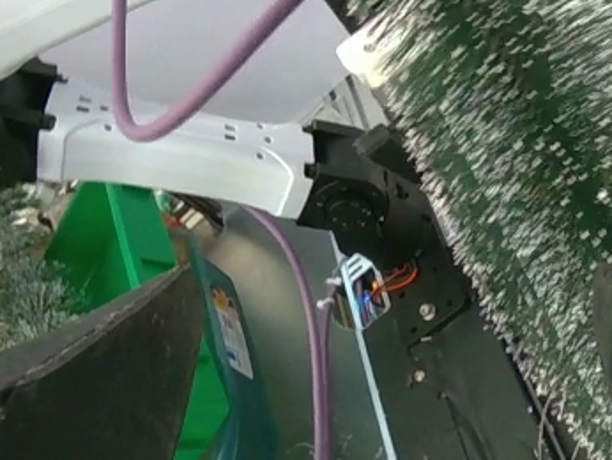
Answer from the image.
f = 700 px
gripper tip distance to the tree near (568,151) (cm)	9.8
